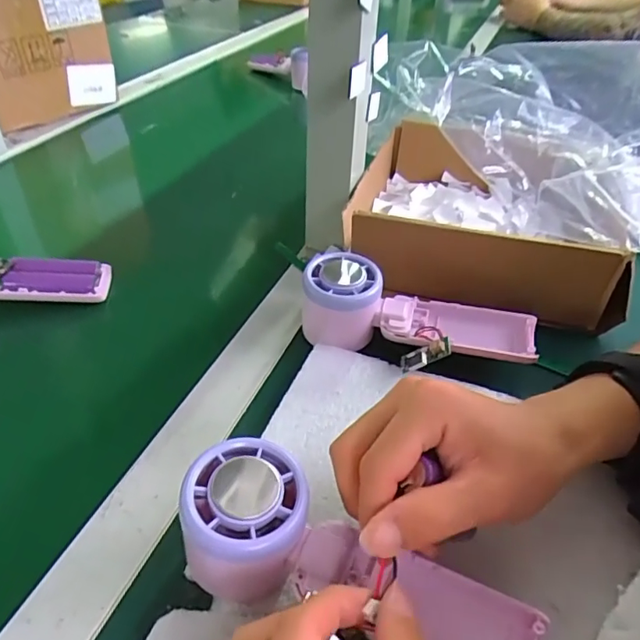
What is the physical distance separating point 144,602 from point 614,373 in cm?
26.8

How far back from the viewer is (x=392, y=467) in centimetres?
21.9

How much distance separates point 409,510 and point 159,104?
3.145ft

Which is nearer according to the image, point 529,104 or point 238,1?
point 529,104

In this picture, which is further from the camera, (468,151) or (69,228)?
(69,228)

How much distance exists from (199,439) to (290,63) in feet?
2.276

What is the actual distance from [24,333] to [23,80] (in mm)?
383

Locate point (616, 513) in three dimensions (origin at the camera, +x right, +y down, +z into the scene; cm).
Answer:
(16.0, 10.4, 28.2)

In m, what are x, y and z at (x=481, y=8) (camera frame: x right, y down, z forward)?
(0.497, -0.961, 1.614)

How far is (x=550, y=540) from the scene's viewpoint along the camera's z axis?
10.81 inches

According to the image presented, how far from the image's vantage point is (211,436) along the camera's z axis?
33.1 centimetres

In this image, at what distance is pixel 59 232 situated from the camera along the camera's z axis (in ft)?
2.495

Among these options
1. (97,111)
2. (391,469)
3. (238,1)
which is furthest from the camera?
(238,1)

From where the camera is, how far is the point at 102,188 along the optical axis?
0.787 meters

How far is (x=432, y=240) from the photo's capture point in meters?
0.393

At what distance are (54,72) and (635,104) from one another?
2.166 feet

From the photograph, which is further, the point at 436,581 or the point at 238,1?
the point at 238,1

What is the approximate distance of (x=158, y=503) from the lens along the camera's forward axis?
295 millimetres

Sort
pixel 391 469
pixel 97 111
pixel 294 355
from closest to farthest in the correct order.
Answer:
pixel 391 469 → pixel 294 355 → pixel 97 111

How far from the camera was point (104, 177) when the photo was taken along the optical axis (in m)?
0.779

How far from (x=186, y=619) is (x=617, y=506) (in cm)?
23.0

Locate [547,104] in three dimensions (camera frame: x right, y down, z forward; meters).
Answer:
(0.201, -0.190, 0.463)

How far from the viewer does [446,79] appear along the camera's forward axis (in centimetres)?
47.5
